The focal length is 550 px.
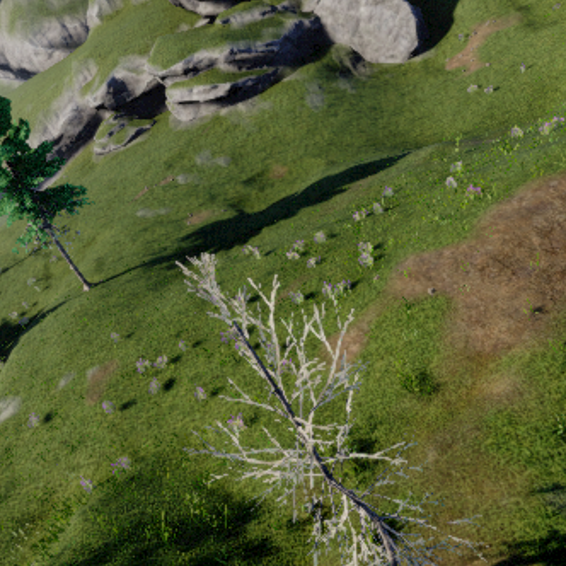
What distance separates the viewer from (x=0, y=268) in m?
40.8

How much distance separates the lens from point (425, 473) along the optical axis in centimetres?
1313

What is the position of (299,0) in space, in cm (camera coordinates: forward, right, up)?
(5145, 109, 2551)

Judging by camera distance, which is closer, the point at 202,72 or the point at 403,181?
the point at 403,181

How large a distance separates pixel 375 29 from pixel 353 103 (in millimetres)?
8244

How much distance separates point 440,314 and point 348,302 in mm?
3716

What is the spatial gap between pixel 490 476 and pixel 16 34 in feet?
239

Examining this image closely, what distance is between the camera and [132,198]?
4206 centimetres

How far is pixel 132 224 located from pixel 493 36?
31.0 meters

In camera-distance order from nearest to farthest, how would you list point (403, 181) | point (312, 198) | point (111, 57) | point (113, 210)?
point (403, 181) < point (312, 198) < point (113, 210) < point (111, 57)

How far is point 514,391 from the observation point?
14.2 metres

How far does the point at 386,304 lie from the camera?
18839 mm

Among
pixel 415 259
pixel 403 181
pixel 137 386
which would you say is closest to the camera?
pixel 415 259

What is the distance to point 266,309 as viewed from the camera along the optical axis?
22.7 meters

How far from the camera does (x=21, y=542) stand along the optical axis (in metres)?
17.7

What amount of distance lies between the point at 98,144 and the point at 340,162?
26704mm

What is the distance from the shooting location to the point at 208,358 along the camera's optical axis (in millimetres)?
21321

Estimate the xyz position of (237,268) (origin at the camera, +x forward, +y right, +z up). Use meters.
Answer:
(27.45, -2.42, 0.68)

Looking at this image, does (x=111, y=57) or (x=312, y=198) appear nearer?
(x=312, y=198)

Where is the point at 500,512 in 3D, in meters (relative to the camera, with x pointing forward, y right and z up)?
(11.59, 4.36, -4.72)

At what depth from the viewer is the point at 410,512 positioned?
12.4 metres

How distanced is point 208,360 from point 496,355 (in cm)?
1041

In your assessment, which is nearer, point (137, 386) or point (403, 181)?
point (137, 386)
